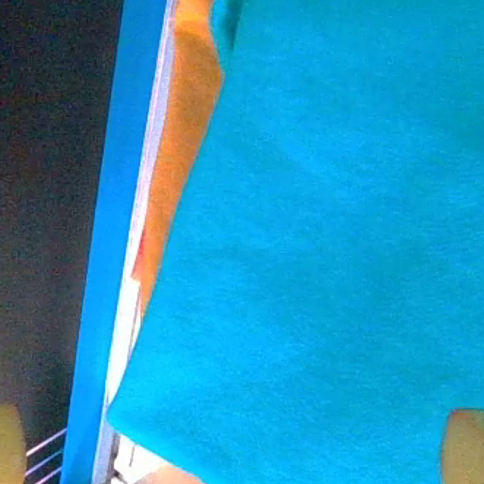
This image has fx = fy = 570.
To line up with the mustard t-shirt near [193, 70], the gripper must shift left.
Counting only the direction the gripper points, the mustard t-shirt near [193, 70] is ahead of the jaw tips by 12.6 centimeters.
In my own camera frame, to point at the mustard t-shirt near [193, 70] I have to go up.
